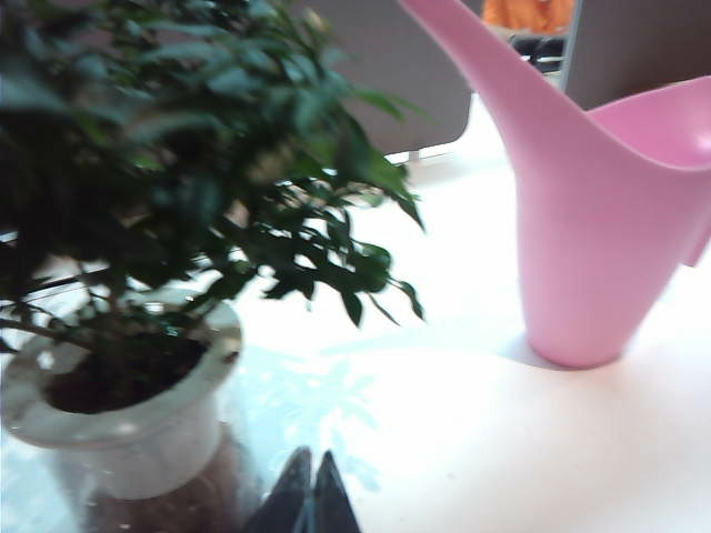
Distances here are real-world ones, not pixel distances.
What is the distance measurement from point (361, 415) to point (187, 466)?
0.157 meters

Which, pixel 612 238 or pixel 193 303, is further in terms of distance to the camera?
pixel 612 238

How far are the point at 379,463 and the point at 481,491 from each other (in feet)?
0.229

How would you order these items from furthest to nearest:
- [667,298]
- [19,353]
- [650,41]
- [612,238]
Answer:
[650,41]
[667,298]
[612,238]
[19,353]

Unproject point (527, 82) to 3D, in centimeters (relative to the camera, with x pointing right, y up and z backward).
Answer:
(8.9, 10.2, -27.8)

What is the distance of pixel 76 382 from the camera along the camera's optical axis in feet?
0.824

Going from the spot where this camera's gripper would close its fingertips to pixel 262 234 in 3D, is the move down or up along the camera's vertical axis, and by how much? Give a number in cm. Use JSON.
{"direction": "up", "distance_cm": 5.2}

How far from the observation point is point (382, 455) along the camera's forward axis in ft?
1.170

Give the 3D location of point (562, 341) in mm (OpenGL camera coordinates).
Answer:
(161, -60, -411)

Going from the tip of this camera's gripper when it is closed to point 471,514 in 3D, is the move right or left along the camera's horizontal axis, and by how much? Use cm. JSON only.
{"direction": "right", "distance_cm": 7.6}

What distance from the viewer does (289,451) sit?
14.26 inches

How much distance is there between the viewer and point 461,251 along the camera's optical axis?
23.43 inches

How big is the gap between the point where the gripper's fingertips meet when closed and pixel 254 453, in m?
0.290

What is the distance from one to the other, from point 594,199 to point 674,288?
270 millimetres

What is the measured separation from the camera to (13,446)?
0.370 metres

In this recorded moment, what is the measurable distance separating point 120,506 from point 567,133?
31.8 centimetres

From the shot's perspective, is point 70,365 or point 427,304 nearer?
point 70,365

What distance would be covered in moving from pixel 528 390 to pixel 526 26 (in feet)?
6.916

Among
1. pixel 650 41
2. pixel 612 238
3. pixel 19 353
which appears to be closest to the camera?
pixel 19 353

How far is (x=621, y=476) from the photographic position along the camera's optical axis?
0.337m

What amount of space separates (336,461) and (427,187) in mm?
493

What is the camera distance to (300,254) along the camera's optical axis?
0.730 ft

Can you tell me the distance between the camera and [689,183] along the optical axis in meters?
0.315

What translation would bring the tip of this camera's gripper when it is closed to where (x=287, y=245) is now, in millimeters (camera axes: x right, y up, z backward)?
(-24, 47, -123)

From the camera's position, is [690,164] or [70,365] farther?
[690,164]

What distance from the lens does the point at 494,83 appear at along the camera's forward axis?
0.278m

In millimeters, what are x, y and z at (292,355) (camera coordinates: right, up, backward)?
(-64, -78, -447)
